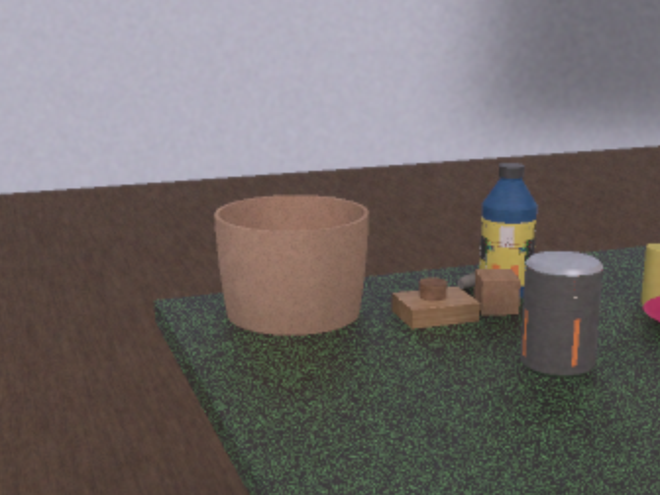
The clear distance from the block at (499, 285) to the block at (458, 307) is 0.4 in.
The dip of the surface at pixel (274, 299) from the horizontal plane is 84 deg.
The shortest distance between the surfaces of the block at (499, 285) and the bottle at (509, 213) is 0.6 in.
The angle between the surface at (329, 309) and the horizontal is 83 deg.
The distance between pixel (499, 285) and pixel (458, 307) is 2.3 in.
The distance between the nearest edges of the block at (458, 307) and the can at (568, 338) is 4.2 in.
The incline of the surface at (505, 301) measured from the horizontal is 90 deg.
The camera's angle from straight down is 74 deg.
